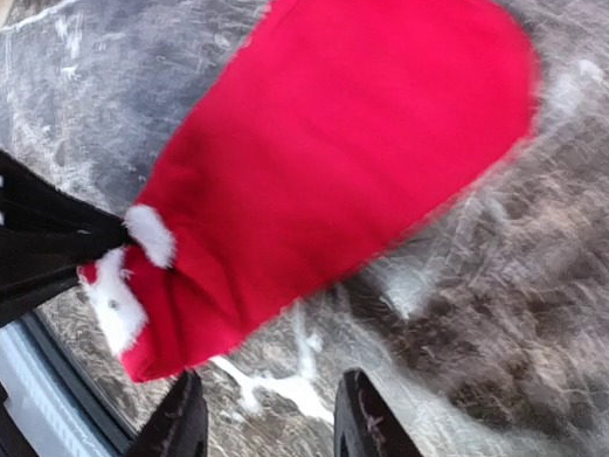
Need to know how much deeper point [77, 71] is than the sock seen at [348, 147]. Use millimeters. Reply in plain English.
Compared with the sock seen at [348, 147], point [77, 71] is farther from the lens by 78mm.
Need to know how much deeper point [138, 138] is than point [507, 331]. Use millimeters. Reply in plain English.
Compared with point [507, 331], point [138, 138] is farther from the lens by 64mm.
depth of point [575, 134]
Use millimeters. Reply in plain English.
The camera depth at point [575, 134] is 84mm.
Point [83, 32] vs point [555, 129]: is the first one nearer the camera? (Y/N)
N
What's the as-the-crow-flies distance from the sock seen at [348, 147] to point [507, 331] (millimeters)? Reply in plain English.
A straight line from the sock seen at [348, 147] to point [507, 331] would be 67mm long.
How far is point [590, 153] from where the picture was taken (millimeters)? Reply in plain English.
Relative to the camera, point [590, 153] sits at a depth of 82mm.
